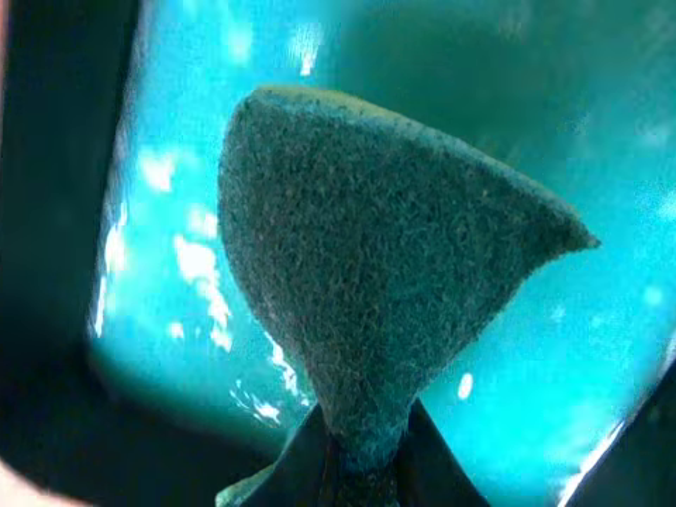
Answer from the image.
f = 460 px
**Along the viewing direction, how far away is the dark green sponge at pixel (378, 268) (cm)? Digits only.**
7.2

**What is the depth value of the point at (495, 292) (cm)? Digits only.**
7.4

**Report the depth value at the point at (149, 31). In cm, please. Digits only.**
12.5

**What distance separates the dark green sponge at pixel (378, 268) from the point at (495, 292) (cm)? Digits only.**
2.0

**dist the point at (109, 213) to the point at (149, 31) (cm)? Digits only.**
5.4

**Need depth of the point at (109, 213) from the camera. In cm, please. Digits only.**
14.4

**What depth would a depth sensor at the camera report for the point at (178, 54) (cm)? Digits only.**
12.6

